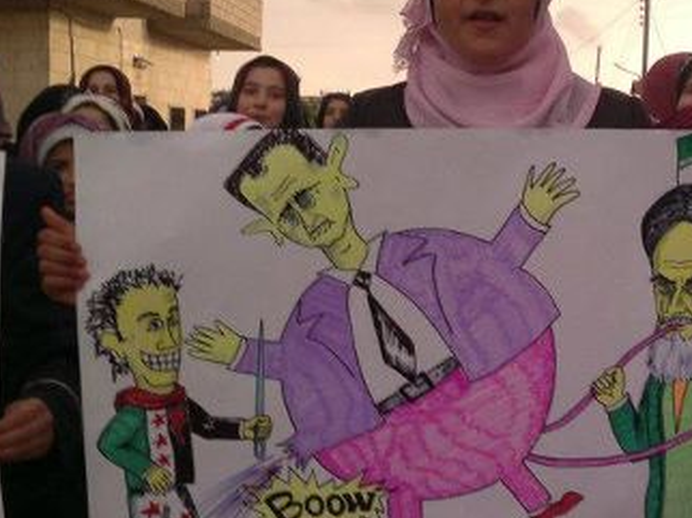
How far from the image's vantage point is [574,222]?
1853 mm

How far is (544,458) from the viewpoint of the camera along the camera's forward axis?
1.85 m

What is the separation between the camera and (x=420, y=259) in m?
1.87

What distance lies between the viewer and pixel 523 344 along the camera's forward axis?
6.06 ft

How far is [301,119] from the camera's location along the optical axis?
4.99 m

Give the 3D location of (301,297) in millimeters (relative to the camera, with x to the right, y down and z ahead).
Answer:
(-68, 62, 1906)

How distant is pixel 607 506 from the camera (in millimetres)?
1831

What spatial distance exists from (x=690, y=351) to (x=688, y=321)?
5cm

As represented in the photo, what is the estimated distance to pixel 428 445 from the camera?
73.2 inches

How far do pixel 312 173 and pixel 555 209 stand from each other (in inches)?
15.5

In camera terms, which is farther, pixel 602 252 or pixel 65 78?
pixel 65 78

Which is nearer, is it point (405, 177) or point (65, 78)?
point (405, 177)

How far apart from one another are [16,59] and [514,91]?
17425 millimetres

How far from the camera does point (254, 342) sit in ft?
6.30

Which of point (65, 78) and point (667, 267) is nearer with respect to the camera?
point (667, 267)

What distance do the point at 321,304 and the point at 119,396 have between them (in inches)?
14.0

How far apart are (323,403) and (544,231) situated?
45 centimetres

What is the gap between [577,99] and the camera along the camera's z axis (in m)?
1.94

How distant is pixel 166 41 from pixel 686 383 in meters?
24.5

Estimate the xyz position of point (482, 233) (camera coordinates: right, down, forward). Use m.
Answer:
(0.22, -0.04, 1.86)

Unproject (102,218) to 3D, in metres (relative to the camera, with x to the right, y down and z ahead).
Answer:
(-0.38, -0.06, 1.95)
